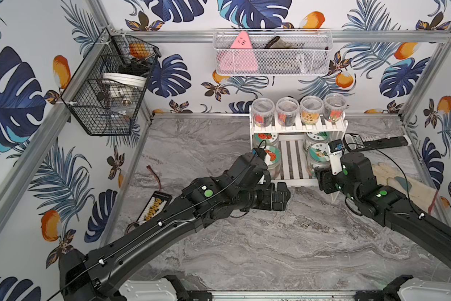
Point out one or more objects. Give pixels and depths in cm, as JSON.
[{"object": "clear jar", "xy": [335, 104], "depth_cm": 79.8}, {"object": "clear jar", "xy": [312, 107], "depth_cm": 79.5}, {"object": "black wire basket", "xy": [113, 92], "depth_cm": 92.6}]
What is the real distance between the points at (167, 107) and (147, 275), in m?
0.72
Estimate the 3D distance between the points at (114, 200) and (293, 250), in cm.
68.6
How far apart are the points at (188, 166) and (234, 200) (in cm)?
58.2
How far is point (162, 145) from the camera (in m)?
1.14
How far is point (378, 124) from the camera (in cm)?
121.3
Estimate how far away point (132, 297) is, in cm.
50.5
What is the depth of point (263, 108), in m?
0.79
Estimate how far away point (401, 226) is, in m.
0.55
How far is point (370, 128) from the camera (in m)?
1.20
